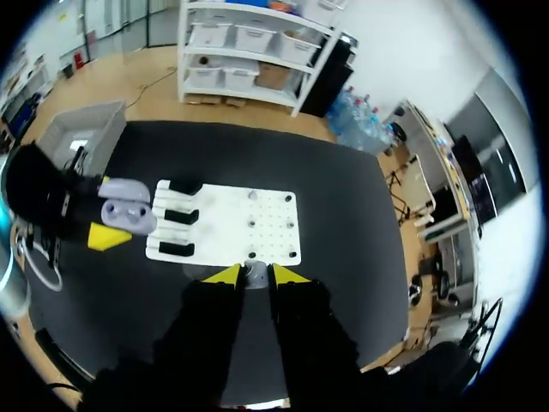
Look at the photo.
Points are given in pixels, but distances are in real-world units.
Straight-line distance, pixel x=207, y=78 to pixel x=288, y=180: 144 cm.
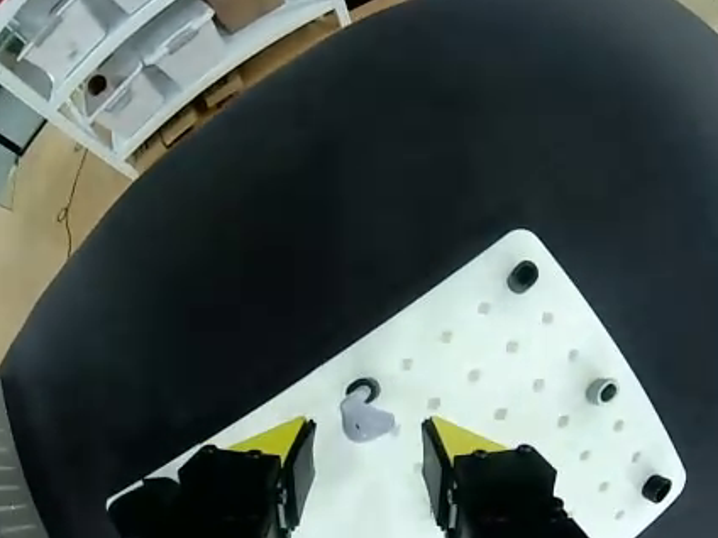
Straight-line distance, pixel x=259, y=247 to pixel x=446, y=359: 11 cm.
